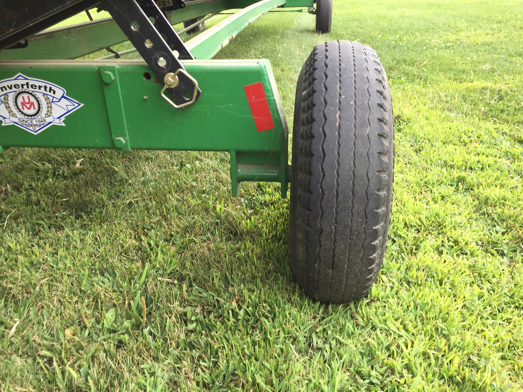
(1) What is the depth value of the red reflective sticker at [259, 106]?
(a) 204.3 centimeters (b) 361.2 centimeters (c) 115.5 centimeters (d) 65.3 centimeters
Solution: c
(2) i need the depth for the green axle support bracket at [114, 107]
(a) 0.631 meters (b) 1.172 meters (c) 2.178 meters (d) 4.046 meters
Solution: b
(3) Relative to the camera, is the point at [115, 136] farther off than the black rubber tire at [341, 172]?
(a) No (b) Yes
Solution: b
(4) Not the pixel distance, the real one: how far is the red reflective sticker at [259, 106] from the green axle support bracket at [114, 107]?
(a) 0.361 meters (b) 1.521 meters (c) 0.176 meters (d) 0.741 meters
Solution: a
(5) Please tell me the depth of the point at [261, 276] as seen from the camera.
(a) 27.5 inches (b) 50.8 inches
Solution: b
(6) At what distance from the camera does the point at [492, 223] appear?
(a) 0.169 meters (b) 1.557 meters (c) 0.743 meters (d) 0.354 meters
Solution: b
